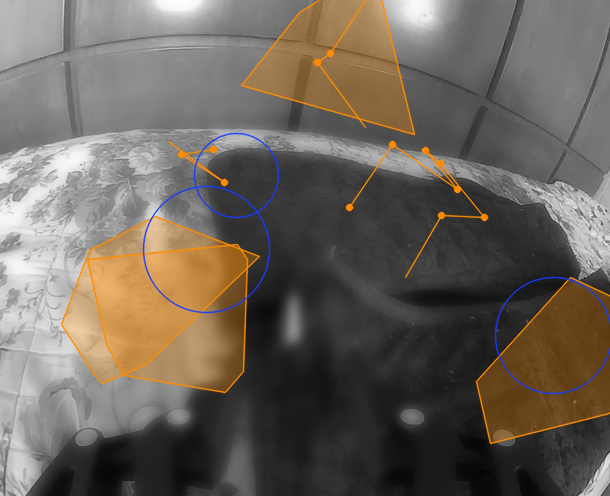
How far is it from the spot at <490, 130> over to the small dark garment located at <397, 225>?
~59.4 centimeters.
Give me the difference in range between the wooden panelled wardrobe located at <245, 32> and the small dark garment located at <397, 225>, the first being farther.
~18.9 centimeters.
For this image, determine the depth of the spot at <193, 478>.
~5.6 centimeters.
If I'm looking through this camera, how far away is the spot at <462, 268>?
~20.4 centimeters.
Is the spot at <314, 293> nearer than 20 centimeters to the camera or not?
Yes.
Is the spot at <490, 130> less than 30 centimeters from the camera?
No.
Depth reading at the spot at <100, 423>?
~12.9 centimeters.
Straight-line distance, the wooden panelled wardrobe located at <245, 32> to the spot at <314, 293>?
~45.4 centimeters.
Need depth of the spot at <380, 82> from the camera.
~50.4 centimeters.
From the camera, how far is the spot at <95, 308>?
~19.0 centimeters.
